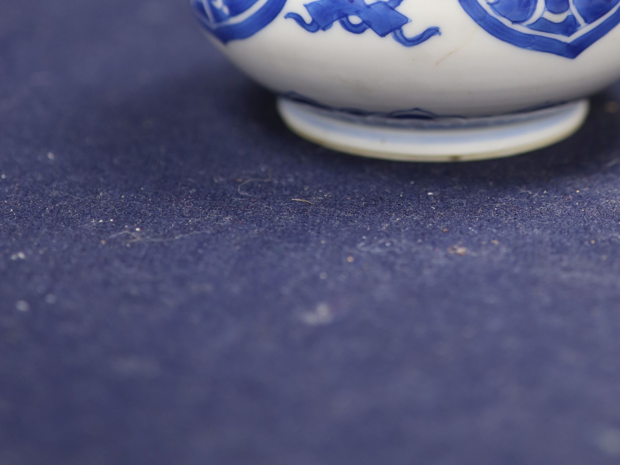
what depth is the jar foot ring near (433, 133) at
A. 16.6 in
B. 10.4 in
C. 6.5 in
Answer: A
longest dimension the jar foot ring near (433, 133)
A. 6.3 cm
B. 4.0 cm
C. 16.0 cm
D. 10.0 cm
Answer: A
